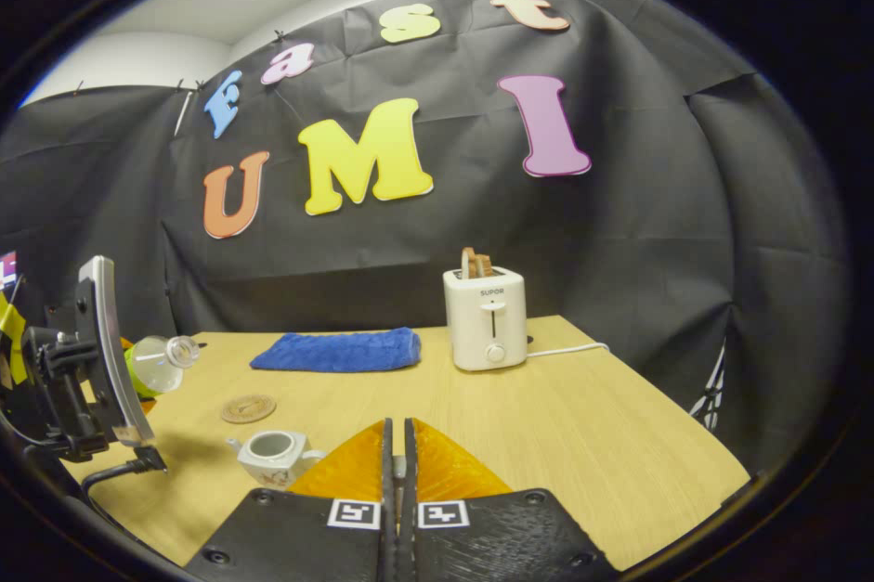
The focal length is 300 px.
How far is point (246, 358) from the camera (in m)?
0.613
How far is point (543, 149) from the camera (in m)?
0.522
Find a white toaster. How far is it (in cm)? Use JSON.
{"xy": [485, 300], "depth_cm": 43.8}
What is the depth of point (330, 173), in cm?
73.3
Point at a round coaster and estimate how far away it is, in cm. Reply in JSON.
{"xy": [249, 407], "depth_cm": 38.3}
